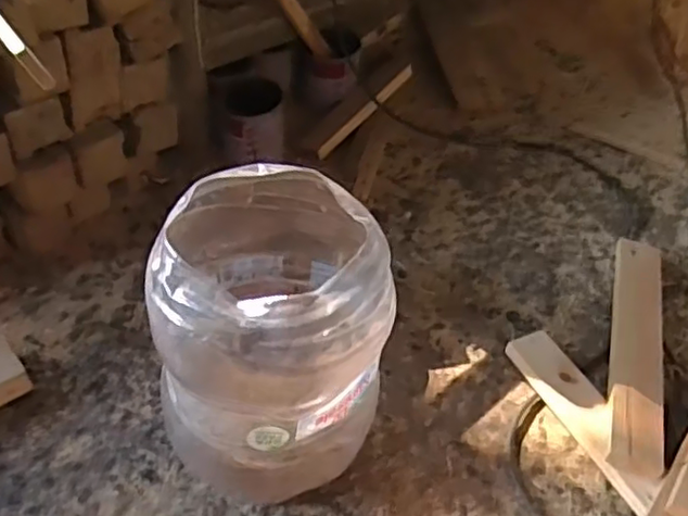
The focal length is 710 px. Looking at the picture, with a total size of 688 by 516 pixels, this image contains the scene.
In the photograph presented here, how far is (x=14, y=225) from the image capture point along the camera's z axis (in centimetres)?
103.0

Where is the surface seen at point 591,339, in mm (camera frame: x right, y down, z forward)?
(365, 120, 1041)

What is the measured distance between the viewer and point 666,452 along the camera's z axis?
86.0 cm

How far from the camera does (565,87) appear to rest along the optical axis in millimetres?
1557

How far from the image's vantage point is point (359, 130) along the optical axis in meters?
1.31

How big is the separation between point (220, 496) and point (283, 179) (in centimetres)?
37.9

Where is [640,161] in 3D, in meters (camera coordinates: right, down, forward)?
(0.565, -0.184, 1.348)

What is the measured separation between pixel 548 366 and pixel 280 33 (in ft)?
2.42

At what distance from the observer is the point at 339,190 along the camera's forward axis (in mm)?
688

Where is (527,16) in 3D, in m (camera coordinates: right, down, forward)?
(0.466, -0.610, 1.798)

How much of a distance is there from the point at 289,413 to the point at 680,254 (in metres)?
0.81

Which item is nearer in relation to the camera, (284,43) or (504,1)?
(284,43)

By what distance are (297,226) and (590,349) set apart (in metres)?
0.49

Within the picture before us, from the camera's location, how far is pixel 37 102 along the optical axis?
0.94 m

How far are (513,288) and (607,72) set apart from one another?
0.76 meters

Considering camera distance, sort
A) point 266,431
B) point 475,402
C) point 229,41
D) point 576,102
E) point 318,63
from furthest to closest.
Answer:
point 576,102, point 318,63, point 229,41, point 475,402, point 266,431

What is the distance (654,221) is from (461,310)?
1.407 ft

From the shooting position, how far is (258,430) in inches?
27.21

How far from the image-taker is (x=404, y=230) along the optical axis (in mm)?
1194

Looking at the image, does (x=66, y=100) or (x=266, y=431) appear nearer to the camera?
(x=266, y=431)

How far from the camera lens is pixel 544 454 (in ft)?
2.90

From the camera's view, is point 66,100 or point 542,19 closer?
point 66,100

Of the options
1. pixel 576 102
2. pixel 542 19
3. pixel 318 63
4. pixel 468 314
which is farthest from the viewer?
pixel 542 19
